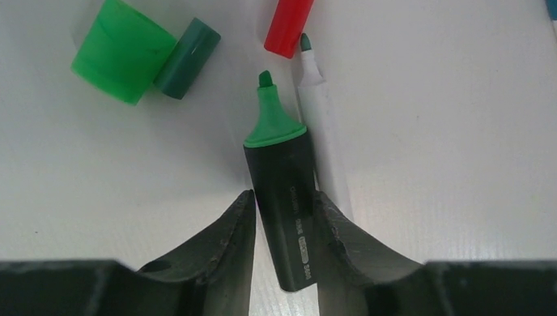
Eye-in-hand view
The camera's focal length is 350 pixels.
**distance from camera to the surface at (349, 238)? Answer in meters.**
0.091 m from the camera.

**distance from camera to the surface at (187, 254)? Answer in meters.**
0.082 m from the camera.

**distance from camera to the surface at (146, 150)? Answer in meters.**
0.148 m from the camera.

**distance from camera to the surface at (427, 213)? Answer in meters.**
0.172 m from the camera.

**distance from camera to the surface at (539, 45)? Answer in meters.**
0.150 m from the camera.

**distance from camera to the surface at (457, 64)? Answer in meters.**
0.149 m from the camera.

